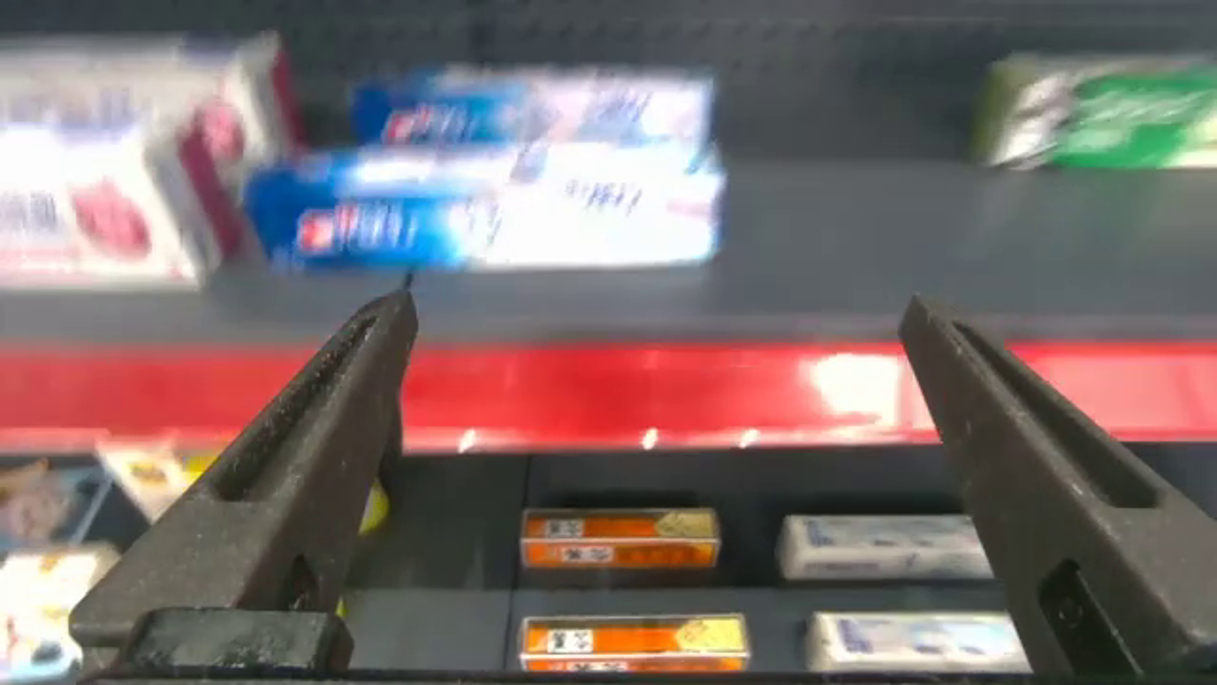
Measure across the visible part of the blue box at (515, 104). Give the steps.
True size: about 18.5 cm
Edges: (352, 104), (710, 106)
Size in the image = sqrt((710 - 352)^2 + (106 - 104)^2) = 358 px
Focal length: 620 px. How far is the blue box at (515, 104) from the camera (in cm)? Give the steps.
Distance = focal length * true size / size in the image = 620 * 18.5 / 358 = 32.0 cm
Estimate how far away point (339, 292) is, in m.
0.23
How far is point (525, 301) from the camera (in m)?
0.23
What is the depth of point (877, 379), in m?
0.24
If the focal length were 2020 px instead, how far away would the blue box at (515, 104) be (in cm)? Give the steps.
Distance = focal length * true size / size in the image = 2020 * 18.5 / 358 = 104.4 cm
